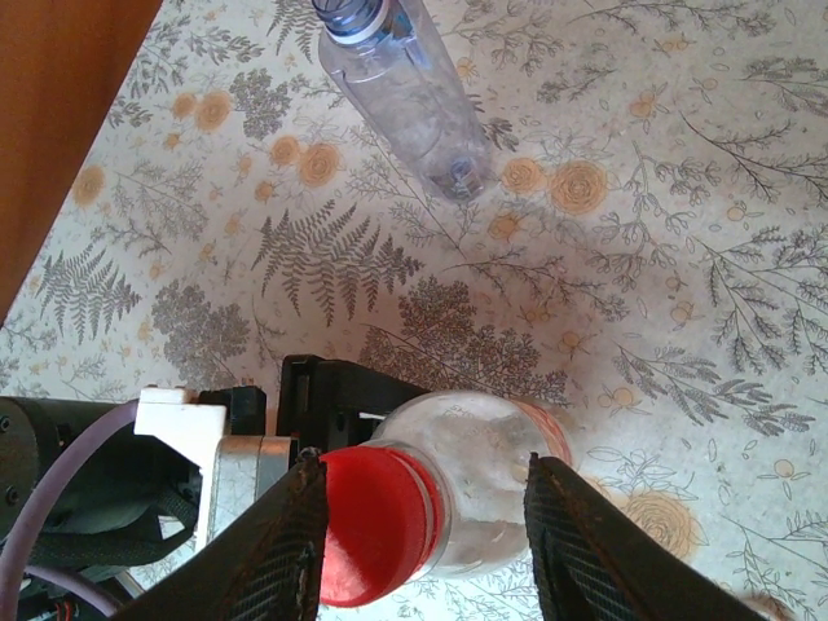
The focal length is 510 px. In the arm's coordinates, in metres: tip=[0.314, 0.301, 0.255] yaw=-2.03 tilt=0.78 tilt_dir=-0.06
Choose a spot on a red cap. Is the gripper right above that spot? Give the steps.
Red cap: at (375, 524)
Where the gripper would land: (564, 449)
Offset right in the picture: about -0.013 m
Offset up in the picture: about -0.008 m
Picture right, in the arm's axes = (cos(yaw), sin(yaw)) = (cos(-2.03), sin(-2.03)) = (-0.443, -0.896)
Picture up, in the arm's axes = (-sin(yaw), cos(yaw)) = (0.896, -0.443)
Move = offset right * picture right + offset up * picture up = -0.013 * (-0.443, -0.896) + (-0.008) * (0.896, -0.443) = (-0.001, 0.015) m
Target = tip + move = (0.314, 0.301) + (-0.001, 0.015) = (0.313, 0.316) m
Distance to move = sqrt((-0.001)^2 + 0.015^2) = 0.015 m
Lined up (within 0.02 m)? 0.015 < 0.02, so yes
